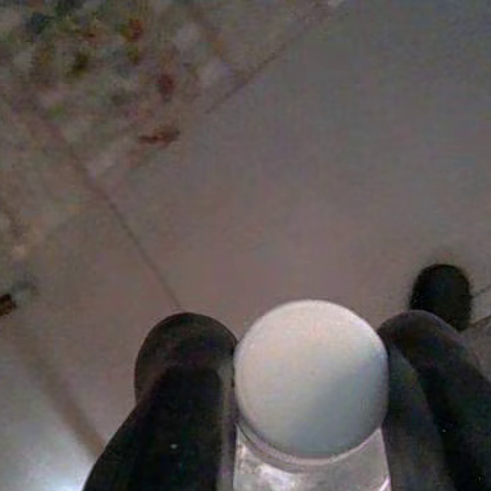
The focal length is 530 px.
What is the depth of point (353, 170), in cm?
65.0
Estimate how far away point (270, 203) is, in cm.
67.4
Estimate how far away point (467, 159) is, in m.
0.624
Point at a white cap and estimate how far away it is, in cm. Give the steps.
Location: (310, 361)
Edges: (311, 300), (311, 457)
Span in the image = 457 − 300 = 157 px
Physical span ≈ 2.7 cm
Distance = focal length × physical span / span in the image = 530 × 2.7 / 157 = 9.1 cm
